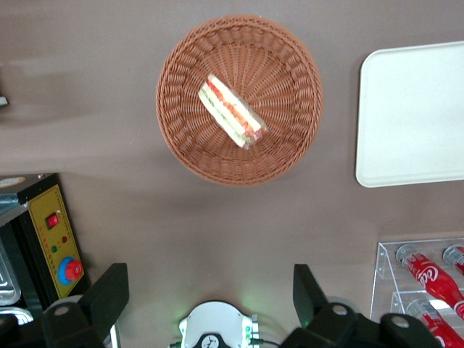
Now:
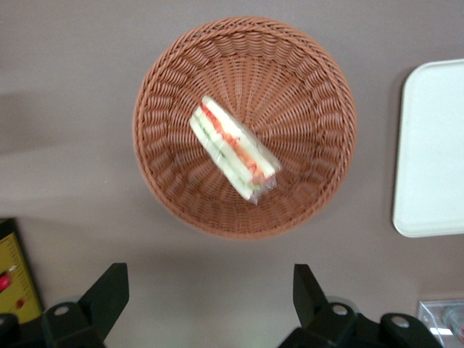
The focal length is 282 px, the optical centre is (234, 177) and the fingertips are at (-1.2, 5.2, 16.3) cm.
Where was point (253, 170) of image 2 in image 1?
[245, 126]
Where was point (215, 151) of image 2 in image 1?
[218, 115]
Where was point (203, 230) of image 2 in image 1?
[208, 178]
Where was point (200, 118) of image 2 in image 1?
[206, 91]
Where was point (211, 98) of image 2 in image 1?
[214, 76]
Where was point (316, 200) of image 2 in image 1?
[294, 155]
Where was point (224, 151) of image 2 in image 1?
[224, 114]
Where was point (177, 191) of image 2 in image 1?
[189, 148]
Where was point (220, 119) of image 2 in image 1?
[221, 91]
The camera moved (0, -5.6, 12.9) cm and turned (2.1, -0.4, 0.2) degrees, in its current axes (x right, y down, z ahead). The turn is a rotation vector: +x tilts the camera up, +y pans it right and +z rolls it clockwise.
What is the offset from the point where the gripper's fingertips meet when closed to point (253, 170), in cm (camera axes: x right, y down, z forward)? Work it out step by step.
In image 1: (245, 126)
Lens distortion: small
Without the rotation = (245, 126) rotated by (-2.1, 0.4, -0.2) degrees = (247, 137)
Parallax in y = 137 − 170 = -33 px
Pixels from centre = 137 − 177 = -40 px
Depth = (focal length × move down − pixels from centre × move ahead) ÷ parallax = (282 × (-5.6) − (-40) × 12.9) ÷ (-33) = (-1579.2 − (-516)) ÷ (-33) = -1063.2 ÷ (-33) = 32.2 cm
Right of the camera = (x − centre x) × depth ÷ focal length = (253 − 234) × 32.2 ÷ 282 = 2.2 cm
Down from the camera = (y − centre y) × depth ÷ focal length = (170 − 177) × 32.2 ÷ 282 = -0.8 cm
Offset = (right, down, depth) − fingertips = (2.2, -0.8, 32.2) − (-1.2, 5.2, 16.3) = (3.4, -6.0, 15.9) cm
Between the fingers? no
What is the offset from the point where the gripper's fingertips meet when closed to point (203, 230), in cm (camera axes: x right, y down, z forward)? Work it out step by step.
In image 1: (208, 178)
Lens distortion: small
Without the rotation = (208, 178) rotated by (-2.1, 0.4, -0.2) degrees = (210, 188)
Parallax in y = 188 − 230 = -42 px
Pixels from centre = 188 − 177 = 11 px
Depth = (focal length × move down − pixels from centre × move ahead) ÷ parallax = (282 × (-5.6) − 11 × 12.9) ÷ (-42) = (-1579.2 − 141.9) ÷ (-42) = -1721.1 ÷ (-42) = 41.0 cm
Right of the camera = (x − centre x) × depth ÷ focal length = (203 − 234) × 41.0 ÷ 282 = -4.5 cm
Down from the camera = (y − centre y) × depth ÷ focal length = (230 − 177) × 41.0 ÷ 282 = 7.7 cm
Offset = (right, down, depth) − fingertips = (-4.5, 7.7, 41.0) − (-1.2, 5.2, 16.3) = (-3.3, 2.5, 24.7) cm
Between the fingers? no
